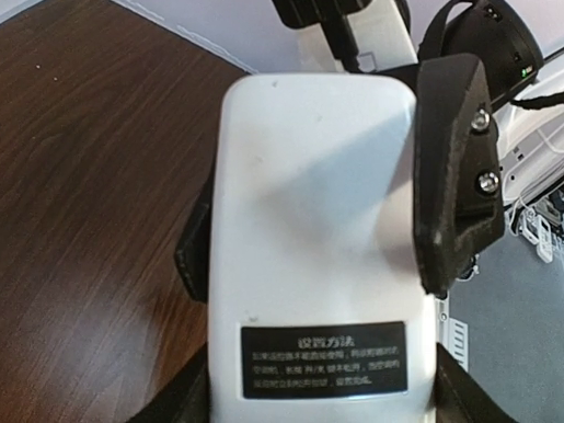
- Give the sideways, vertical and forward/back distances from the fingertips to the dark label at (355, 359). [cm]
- right: 0.7 cm, up: 2.0 cm, back: 1.4 cm
